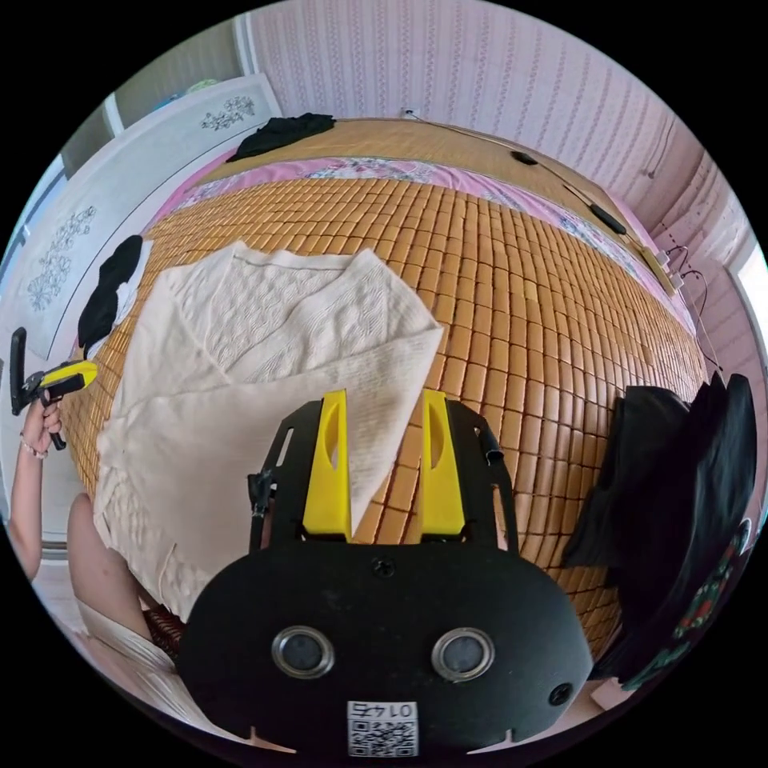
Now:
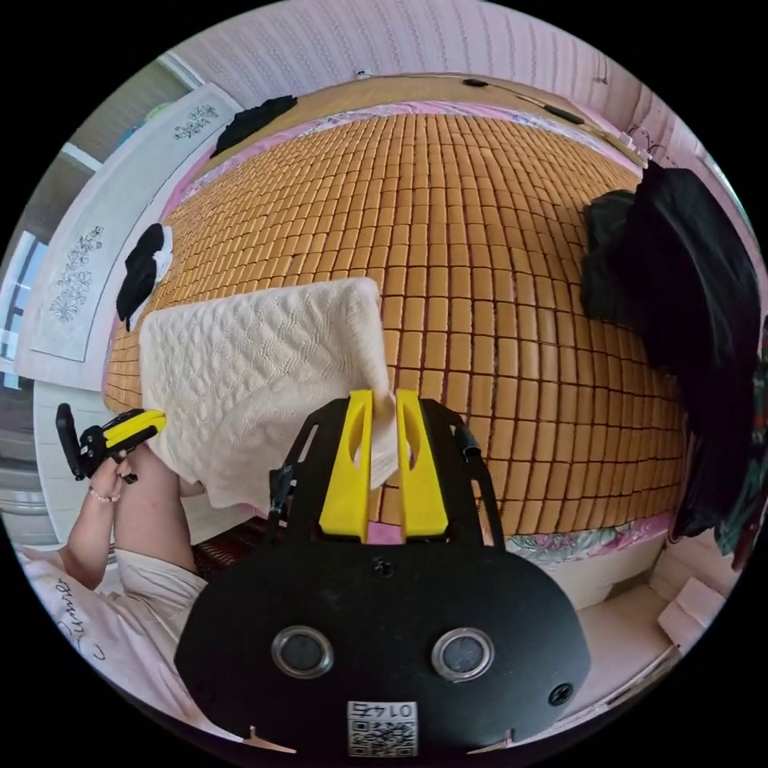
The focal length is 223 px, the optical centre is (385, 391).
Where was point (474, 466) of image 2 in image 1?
on the gripper
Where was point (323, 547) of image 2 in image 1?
on the gripper
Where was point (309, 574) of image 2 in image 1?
on the gripper
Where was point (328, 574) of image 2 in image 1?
on the gripper
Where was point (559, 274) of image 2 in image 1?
[556, 522]
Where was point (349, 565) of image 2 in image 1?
on the gripper
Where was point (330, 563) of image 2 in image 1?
on the gripper
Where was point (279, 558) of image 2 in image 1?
on the gripper
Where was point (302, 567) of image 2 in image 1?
on the gripper
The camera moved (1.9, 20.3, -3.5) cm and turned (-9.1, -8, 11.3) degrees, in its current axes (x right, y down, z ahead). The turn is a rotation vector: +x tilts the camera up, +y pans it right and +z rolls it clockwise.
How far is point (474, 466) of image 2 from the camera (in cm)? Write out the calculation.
Same point in image 1: it moves with the camera, so can't triangulate
Depth ~ 7.5 cm
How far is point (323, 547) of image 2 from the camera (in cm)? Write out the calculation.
Same point in image 1: it moves with the camera, so can't triangulate
Depth ~ 4.7 cm
